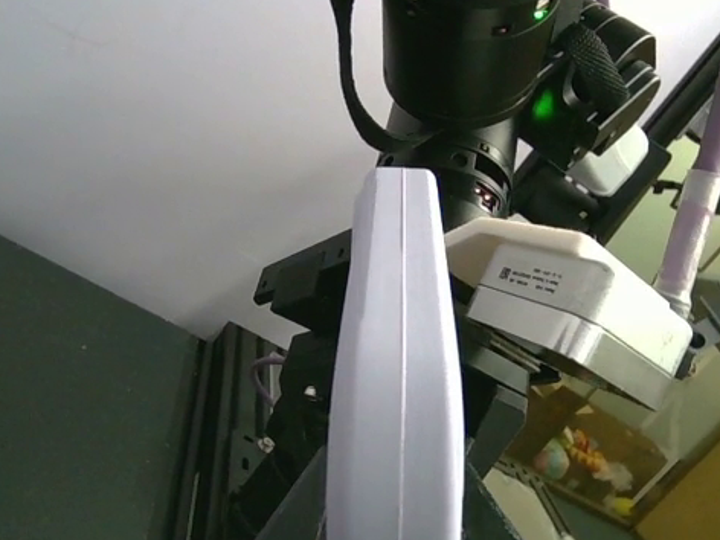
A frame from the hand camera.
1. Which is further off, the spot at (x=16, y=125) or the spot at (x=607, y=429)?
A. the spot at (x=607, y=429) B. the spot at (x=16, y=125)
A
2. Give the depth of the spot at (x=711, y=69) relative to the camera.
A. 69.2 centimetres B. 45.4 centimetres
A
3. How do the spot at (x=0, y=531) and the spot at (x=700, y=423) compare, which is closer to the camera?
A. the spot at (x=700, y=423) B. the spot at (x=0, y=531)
B
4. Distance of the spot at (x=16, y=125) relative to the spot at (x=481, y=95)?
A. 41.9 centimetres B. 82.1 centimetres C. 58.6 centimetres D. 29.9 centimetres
C
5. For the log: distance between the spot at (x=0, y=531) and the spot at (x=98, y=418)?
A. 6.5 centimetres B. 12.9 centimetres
B
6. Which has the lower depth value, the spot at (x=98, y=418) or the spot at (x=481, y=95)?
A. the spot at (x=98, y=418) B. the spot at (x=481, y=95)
B
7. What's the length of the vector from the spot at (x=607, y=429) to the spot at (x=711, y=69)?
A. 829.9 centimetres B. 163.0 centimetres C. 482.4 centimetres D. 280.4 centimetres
D
